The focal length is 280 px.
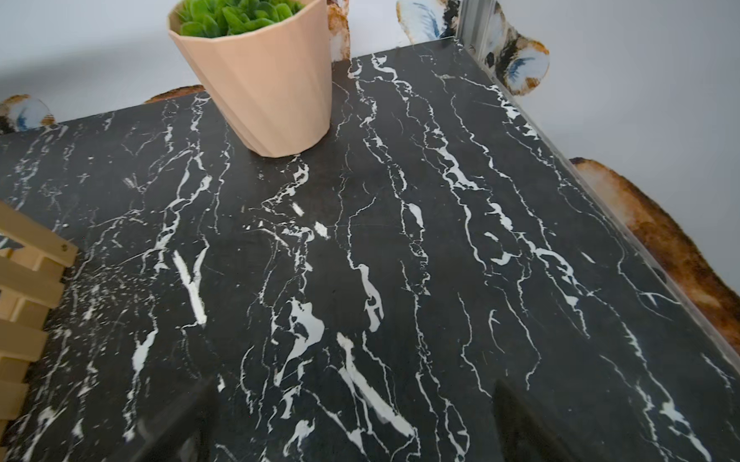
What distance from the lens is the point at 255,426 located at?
177 millimetres

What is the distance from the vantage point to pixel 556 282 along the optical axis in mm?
217

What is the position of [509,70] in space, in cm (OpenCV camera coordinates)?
(19.6, -21.2, 40.9)

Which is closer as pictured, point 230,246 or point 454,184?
point 230,246

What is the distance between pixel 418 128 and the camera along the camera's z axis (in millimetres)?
320

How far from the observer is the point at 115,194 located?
296 mm

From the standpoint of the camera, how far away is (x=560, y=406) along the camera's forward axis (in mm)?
176

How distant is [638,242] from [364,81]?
34.3 cm

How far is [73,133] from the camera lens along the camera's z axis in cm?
36.5

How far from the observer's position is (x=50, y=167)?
0.33m

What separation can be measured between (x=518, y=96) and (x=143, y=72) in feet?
1.76

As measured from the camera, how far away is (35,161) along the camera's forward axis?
0.34m

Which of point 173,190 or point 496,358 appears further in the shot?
point 173,190

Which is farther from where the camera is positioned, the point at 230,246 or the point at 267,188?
the point at 267,188

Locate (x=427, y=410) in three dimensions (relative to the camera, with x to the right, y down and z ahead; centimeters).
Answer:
(3.5, 10.5, 17.8)

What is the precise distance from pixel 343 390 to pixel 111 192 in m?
0.36

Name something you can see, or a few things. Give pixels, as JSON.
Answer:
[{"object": "shelves", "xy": [6, 302]}]

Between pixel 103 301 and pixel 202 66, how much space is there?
0.666 feet
